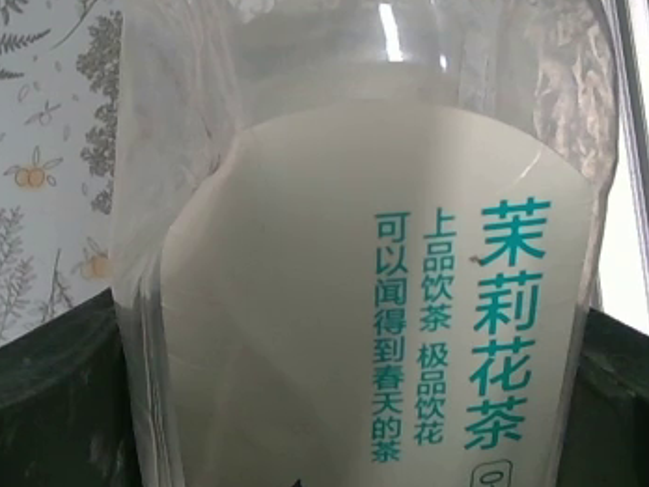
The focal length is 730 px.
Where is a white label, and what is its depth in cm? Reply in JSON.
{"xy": [310, 331], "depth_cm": 7.0}
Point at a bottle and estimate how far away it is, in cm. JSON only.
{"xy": [364, 88], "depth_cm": 6.3}
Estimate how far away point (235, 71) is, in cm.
6.8
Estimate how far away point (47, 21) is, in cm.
40.0
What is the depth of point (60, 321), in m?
0.097
